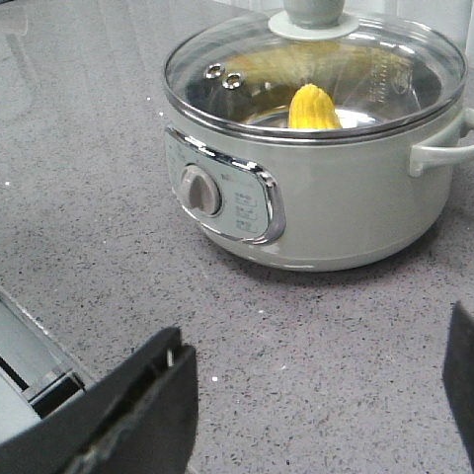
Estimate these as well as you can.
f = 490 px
> Would the pot at (x=303, y=199) remain out ahead of the end effector after it moves 10 centimetres forward? Write 1 for yes and 0 for no.
1
> Would the knob at (x=197, y=192) remain out ahead of the end effector after it moves 50 centimetres forward? Write 1 for yes and 0 for no.
0
> Would the gripper have to move left or right to meet the knob at (x=197, y=192)? Tell me briefly.
Looks like left.
> What lateral offset do the fingertips have to make up to be aligned with the pot at (x=303, y=199)? Tell me briefly.
Should be 0.8 centimetres left.
